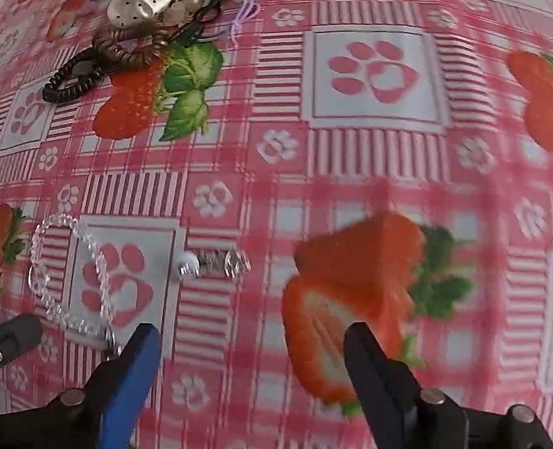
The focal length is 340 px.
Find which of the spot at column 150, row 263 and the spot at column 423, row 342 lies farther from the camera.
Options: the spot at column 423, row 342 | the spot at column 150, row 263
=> the spot at column 150, row 263
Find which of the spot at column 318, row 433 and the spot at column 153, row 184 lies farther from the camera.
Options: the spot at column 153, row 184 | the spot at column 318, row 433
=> the spot at column 153, row 184
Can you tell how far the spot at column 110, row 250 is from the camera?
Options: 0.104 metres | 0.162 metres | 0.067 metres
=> 0.162 metres
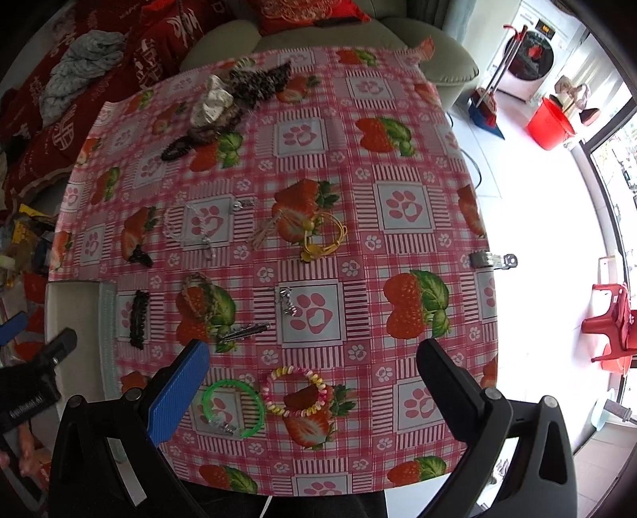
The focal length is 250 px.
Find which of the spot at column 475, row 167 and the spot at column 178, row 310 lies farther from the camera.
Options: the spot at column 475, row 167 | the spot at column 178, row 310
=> the spot at column 475, row 167
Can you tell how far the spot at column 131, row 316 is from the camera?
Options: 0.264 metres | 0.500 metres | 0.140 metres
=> 0.264 metres
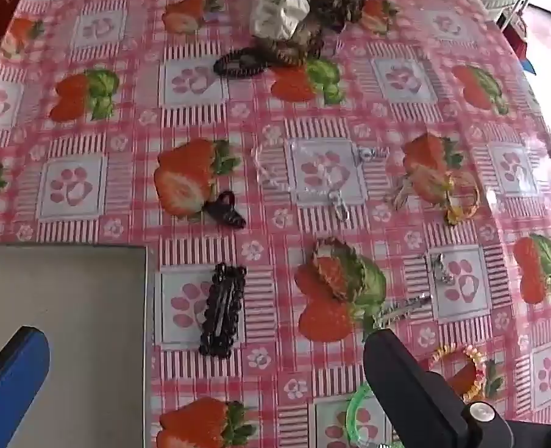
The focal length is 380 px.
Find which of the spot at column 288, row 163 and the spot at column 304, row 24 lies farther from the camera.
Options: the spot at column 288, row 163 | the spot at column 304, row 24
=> the spot at column 304, row 24
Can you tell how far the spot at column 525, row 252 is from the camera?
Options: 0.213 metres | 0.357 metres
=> 0.357 metres
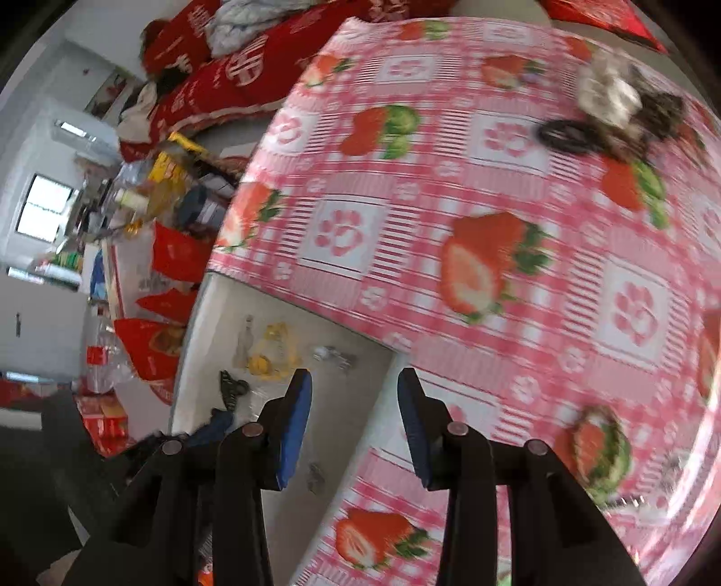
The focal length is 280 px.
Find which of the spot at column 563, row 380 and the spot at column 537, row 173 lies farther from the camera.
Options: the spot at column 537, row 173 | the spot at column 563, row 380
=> the spot at column 537, row 173
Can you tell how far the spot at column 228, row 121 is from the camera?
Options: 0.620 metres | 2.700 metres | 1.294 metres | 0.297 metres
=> 1.294 metres
